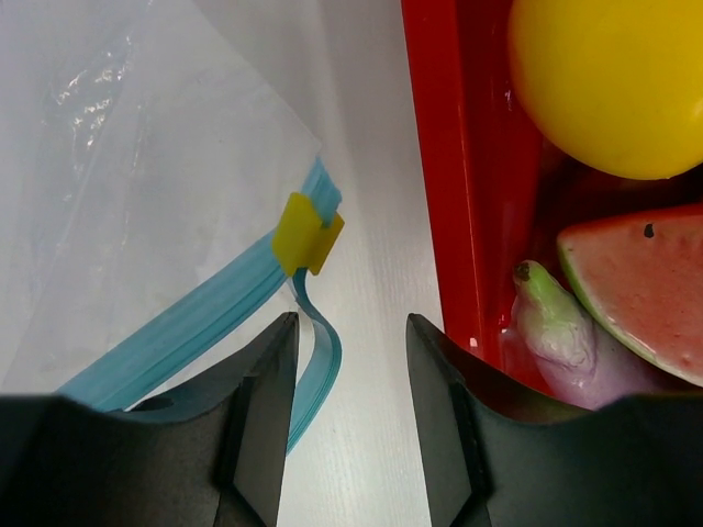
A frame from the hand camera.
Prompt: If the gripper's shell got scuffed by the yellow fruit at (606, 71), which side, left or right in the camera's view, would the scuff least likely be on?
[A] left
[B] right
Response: [A]

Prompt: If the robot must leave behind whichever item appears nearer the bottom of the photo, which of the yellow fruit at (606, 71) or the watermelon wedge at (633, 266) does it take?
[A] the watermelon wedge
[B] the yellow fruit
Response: [B]

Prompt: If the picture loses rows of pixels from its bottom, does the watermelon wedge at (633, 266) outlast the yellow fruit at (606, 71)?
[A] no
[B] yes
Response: [A]

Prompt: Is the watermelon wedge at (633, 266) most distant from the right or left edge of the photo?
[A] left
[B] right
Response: [A]

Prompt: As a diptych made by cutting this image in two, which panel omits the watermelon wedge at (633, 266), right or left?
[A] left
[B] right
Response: [A]

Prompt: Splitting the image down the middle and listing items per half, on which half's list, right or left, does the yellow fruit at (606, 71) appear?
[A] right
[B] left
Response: [A]

